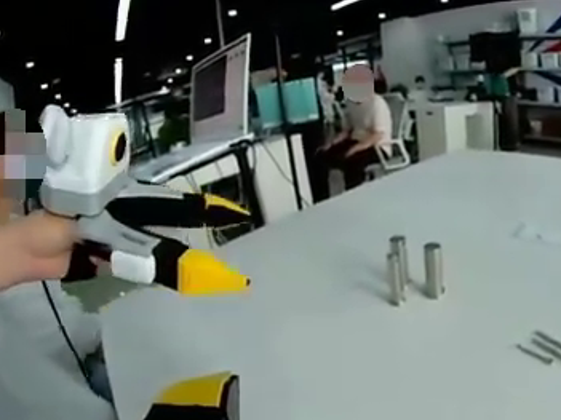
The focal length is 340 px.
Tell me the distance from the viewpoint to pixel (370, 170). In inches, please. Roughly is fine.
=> The camera is 103 in from pixel (370, 170).
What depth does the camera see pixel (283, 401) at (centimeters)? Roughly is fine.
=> Roughly 27 cm from the viewpoint.
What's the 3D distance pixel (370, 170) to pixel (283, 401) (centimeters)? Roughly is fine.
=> They're about 249 cm apart.
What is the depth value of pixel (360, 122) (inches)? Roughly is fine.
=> Roughly 108 in from the viewpoint.
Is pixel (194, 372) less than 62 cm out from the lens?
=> yes
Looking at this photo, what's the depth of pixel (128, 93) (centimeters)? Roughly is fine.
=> Its depth is about 490 cm.
